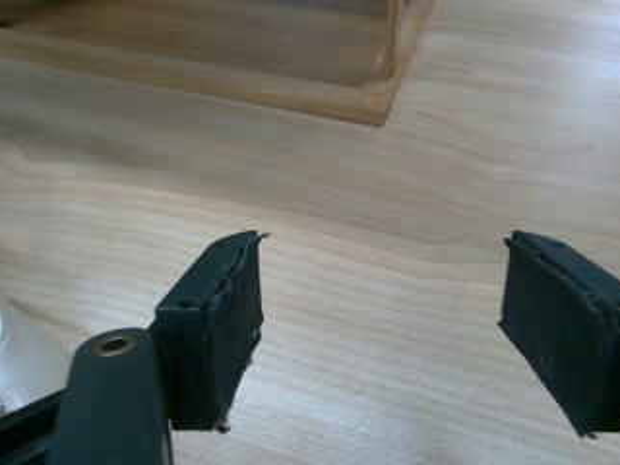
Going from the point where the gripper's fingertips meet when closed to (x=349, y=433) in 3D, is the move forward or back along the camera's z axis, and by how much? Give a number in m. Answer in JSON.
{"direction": "forward", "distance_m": 0.022}

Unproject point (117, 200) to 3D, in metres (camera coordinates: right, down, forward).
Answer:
(-0.091, -0.015, 0.208)

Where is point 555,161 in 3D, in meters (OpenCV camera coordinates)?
(0.128, -0.037, 0.210)

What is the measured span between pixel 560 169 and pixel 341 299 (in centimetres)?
13.7

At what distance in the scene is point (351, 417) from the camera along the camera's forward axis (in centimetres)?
13.6

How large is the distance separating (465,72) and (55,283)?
25.8cm

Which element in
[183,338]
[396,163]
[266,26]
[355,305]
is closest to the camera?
[183,338]

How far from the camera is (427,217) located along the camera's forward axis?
0.19 m

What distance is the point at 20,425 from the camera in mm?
65

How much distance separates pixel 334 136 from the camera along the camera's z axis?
232 millimetres

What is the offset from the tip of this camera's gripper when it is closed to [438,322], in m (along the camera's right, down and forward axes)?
(0.030, 0.026, 0.044)

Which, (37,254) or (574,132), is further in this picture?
(574,132)

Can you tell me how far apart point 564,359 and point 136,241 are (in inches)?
6.72

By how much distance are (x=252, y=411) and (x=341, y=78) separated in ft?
0.66

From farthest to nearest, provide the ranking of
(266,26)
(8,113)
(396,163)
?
(266,26) → (8,113) → (396,163)

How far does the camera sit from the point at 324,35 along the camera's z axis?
299 millimetres

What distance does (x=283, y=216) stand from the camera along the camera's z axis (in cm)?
19.5

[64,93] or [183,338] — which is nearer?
[183,338]

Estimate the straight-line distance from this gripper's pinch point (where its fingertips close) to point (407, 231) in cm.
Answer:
7.9

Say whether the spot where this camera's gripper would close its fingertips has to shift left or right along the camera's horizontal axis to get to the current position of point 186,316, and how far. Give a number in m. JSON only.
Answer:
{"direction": "left", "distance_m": 0.039}

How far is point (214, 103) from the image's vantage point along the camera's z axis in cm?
25.9

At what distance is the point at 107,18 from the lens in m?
0.33

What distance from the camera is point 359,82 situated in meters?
0.26

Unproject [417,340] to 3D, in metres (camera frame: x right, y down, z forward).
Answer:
(0.040, 0.040, 0.152)

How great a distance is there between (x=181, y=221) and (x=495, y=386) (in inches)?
5.77

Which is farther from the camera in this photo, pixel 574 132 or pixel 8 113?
pixel 8 113

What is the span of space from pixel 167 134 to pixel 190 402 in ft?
0.64
